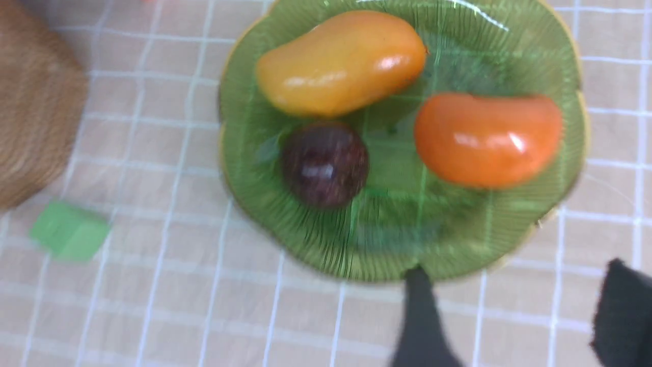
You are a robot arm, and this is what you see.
I'd like to know the width of the mangosteen. No need to be exact.
Answer:
Around 59 millimetres across.
The yellow-orange mango near (354, 60): how long? No need to be exact.
Answer:
close to 113 millimetres
Does the yellow-orange mango near (354, 60) measure wider than 36 millimetres across?
Answer:
yes
